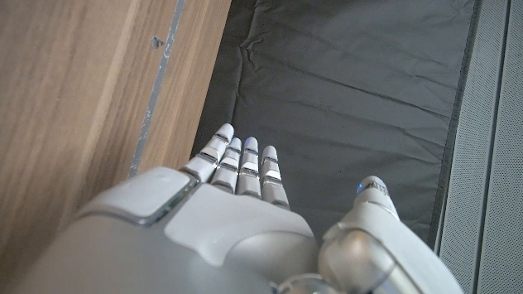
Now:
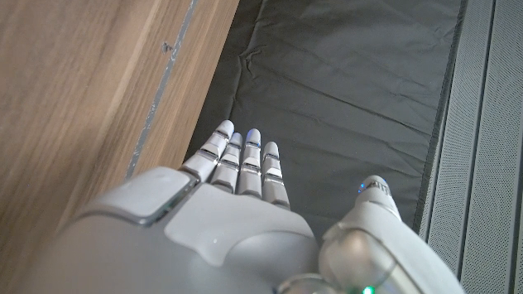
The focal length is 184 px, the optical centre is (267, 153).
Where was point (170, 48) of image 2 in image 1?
[161, 43]
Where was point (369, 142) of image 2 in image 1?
[383, 130]
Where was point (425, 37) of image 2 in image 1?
[442, 9]
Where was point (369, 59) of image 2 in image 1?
[380, 38]
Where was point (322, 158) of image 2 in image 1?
[333, 151]
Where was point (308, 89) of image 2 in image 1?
[315, 77]
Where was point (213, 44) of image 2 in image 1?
[210, 35]
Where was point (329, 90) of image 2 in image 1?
[338, 77]
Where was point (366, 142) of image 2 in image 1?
[380, 130]
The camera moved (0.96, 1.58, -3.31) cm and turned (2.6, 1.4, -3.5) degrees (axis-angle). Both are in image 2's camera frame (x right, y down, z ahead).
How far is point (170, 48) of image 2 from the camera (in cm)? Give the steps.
Match in image 1: (161, 43)
Lens distortion: small, but non-square pixels can throw off triangulation
Depth ≈ 26.9 cm
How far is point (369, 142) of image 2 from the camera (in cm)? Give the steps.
Match in image 1: (383, 130)
Lens distortion: small
Without the rotation = (383, 130) rotated by (-2.6, -1.4, 3.5) degrees = (377, 146)
Shift in x = 377 − 369 = 8 px, too small to triangulate
Depth ≈ 65.2 cm
